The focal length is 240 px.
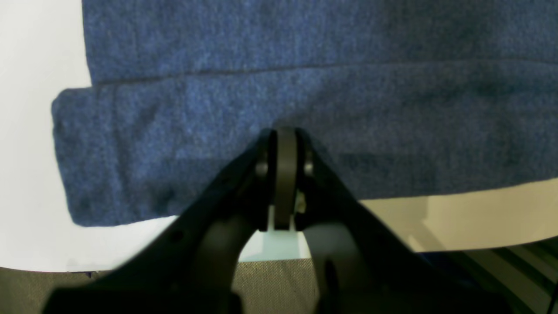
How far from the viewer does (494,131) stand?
13.0cm

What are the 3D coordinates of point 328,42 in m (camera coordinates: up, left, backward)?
(0.062, -0.024, -0.127)

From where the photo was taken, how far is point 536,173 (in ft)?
0.436

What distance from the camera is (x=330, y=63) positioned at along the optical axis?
0.130 m

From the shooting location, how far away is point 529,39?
0.128 metres

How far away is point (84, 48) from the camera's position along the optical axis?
0.118m

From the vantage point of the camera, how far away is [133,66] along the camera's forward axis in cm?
12.4

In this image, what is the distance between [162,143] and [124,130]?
2.0 cm

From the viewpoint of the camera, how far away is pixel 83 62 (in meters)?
0.120

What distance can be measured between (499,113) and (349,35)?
0.312 feet

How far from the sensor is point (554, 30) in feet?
0.419

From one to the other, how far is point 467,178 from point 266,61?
0.131 metres

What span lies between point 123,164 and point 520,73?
219 mm

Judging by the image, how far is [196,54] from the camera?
125 mm

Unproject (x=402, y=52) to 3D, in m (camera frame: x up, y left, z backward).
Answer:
(0.059, -0.065, -0.130)

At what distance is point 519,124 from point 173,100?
0.189 meters

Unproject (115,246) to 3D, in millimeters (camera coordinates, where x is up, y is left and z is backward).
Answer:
(-50, 97, -135)

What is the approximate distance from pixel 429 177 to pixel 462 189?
0.022 meters
